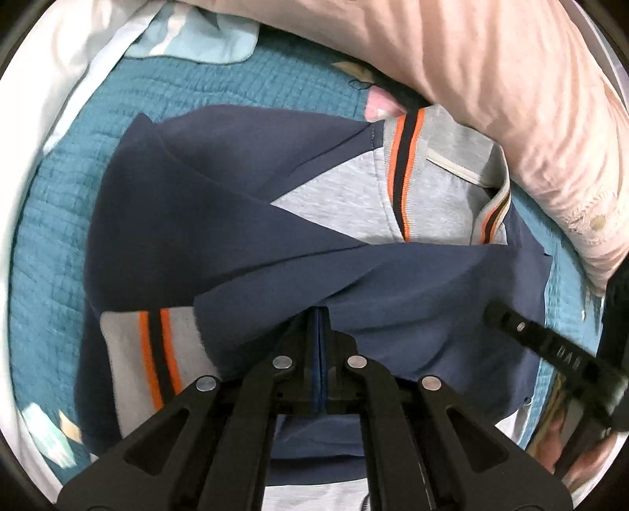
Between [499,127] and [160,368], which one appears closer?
[160,368]

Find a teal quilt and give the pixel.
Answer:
(51, 219)

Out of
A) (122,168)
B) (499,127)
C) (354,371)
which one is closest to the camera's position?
(354,371)

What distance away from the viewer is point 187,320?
93 mm

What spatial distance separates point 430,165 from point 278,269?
0.132 m

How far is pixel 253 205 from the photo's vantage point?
107 millimetres

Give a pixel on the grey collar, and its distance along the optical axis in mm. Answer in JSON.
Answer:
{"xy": [451, 173], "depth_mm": 162}

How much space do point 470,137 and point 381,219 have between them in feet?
0.370

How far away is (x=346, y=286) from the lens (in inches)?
4.43

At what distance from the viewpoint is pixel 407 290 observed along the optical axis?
12.0cm

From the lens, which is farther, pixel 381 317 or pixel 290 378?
pixel 381 317

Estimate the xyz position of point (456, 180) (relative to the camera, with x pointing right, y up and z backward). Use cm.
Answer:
(11.1, 5.8, -16.2)

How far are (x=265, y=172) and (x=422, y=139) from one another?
103 mm

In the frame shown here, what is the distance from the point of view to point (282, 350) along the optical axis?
83 millimetres

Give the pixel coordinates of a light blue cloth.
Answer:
(205, 39)

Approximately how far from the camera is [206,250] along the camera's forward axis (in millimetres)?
102

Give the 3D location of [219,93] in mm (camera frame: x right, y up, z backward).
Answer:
(-64, 106, -125)

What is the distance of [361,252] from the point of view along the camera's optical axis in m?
0.115

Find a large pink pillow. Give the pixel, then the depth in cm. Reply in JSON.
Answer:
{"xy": [471, 79], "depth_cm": 10.4}

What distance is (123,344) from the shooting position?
78mm

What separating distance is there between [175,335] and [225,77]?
16.5 cm
